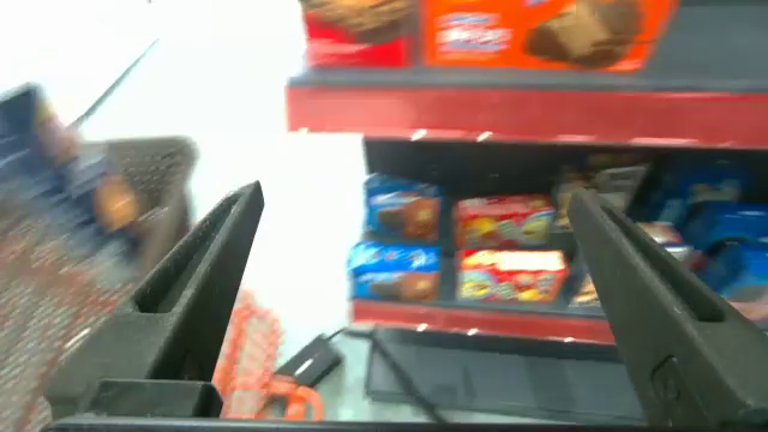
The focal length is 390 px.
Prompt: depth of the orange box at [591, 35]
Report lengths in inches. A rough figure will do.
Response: roughly 10 inches

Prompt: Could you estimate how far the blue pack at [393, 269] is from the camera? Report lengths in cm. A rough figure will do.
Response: roughly 53 centimeters

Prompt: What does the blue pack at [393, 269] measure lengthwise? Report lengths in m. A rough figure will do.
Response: roughly 0.12 meters

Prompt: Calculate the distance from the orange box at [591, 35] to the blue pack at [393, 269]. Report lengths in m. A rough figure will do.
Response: roughly 0.36 meters

